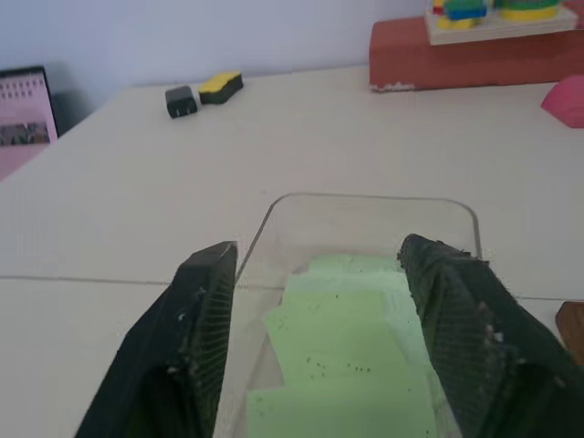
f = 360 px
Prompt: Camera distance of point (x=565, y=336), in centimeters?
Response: Point (x=565, y=336) sits about 20.2 cm away.

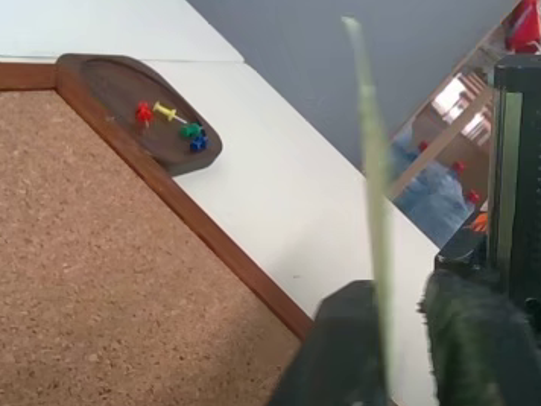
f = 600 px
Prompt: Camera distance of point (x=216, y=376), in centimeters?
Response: Point (x=216, y=376) sits about 23.9 cm away.

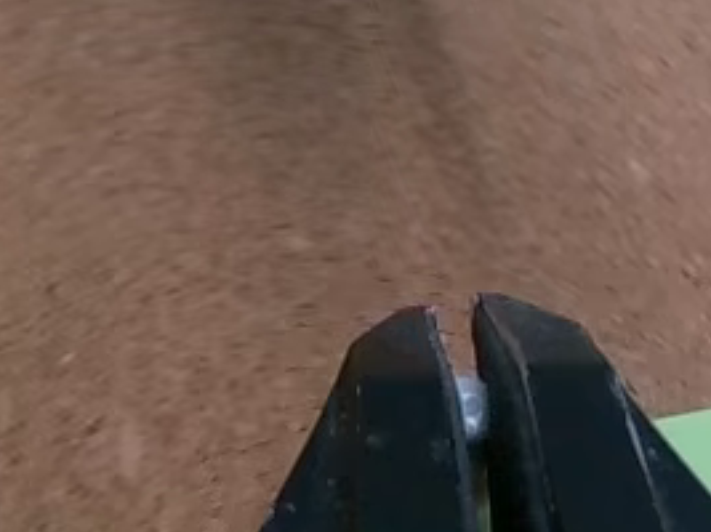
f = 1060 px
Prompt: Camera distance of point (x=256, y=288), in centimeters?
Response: Point (x=256, y=288) sits about 16.5 cm away.

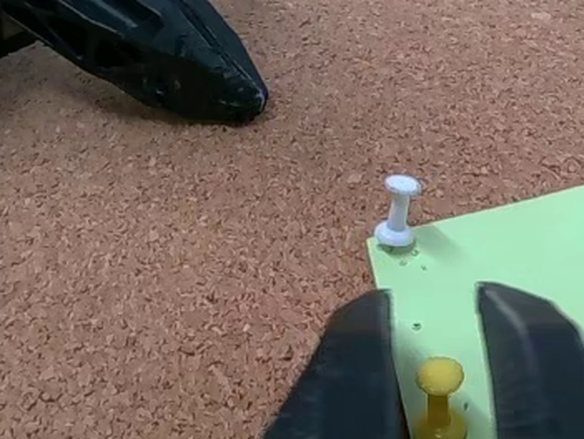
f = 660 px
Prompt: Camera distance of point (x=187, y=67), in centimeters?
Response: Point (x=187, y=67) sits about 16.1 cm away.

